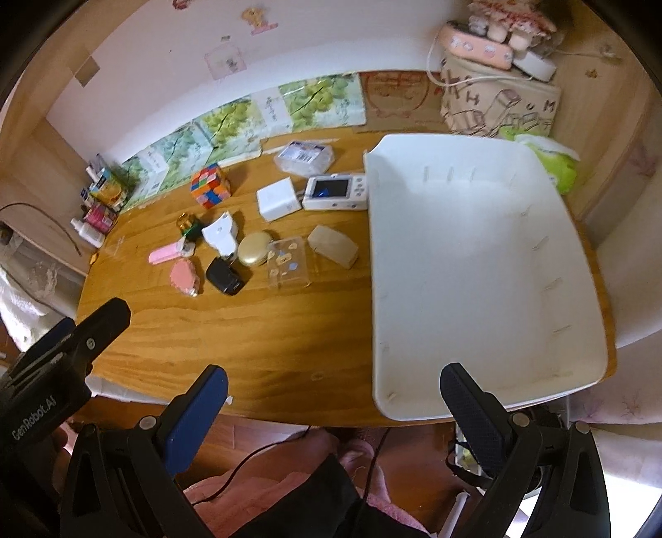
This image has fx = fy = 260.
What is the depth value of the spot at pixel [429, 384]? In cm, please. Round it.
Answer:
Around 25 centimetres.
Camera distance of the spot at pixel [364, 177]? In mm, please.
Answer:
Around 334 millimetres.
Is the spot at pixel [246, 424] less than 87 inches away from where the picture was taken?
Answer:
Yes.
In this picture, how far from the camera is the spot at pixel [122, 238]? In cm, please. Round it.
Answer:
Around 47 centimetres.
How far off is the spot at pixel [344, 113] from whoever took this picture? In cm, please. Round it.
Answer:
Around 43 centimetres.
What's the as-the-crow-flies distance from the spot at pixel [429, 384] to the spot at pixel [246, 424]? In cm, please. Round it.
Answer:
Around 103 centimetres.
